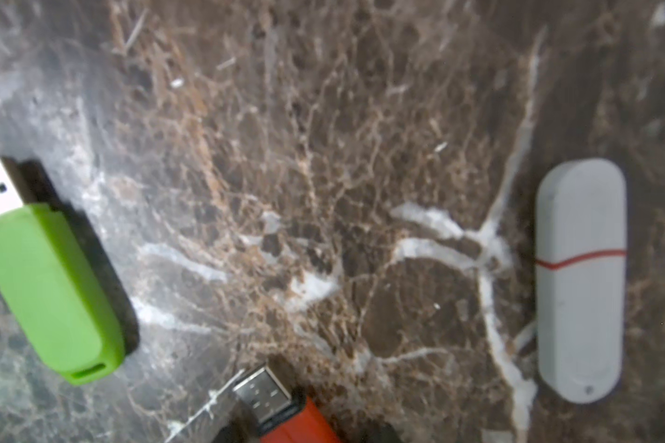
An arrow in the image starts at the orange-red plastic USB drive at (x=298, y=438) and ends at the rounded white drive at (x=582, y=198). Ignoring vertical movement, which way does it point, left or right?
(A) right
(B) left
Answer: (A) right
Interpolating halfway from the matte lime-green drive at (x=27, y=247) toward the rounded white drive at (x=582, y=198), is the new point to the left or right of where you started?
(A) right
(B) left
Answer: (A) right
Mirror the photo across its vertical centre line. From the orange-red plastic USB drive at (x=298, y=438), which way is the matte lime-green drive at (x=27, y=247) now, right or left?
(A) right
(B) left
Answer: (A) right
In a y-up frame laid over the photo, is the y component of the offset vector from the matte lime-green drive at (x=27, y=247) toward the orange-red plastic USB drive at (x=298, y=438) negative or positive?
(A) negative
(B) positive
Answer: (A) negative
